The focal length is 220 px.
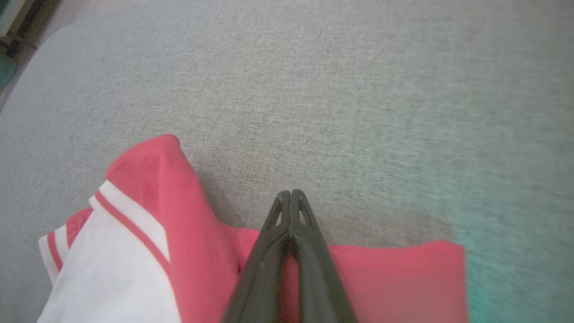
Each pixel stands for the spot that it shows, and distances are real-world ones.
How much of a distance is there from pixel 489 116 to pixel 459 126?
0.045 feet

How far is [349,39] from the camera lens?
0.450ft

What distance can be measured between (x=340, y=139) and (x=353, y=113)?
0.017m

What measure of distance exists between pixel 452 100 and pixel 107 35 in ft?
1.191

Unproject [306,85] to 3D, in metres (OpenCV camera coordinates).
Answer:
(0.012, -0.058, 0.136)

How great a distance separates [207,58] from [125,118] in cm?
8.9

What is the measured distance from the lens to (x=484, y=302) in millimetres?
84

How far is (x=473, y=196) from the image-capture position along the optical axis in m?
0.093

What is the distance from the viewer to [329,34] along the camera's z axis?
0.143 meters

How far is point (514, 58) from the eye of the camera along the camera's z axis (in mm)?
104

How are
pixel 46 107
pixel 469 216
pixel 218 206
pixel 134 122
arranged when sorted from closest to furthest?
pixel 469 216
pixel 218 206
pixel 134 122
pixel 46 107

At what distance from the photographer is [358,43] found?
13.4 cm

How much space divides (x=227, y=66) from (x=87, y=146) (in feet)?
0.504

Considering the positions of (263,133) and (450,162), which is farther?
(263,133)

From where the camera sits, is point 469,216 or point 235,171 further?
point 235,171

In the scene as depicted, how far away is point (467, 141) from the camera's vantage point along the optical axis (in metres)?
0.100

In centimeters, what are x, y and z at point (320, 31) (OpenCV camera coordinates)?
(2.2, -9.9, 14.7)

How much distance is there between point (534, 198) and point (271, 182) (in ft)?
0.385

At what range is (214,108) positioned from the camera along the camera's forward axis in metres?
0.155

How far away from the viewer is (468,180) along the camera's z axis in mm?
96

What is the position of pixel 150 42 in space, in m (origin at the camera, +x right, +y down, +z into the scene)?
(-0.135, -0.136, 0.214)

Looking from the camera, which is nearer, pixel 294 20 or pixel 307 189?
pixel 307 189

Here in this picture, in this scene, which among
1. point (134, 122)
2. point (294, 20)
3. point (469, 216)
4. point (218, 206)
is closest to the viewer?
point (469, 216)
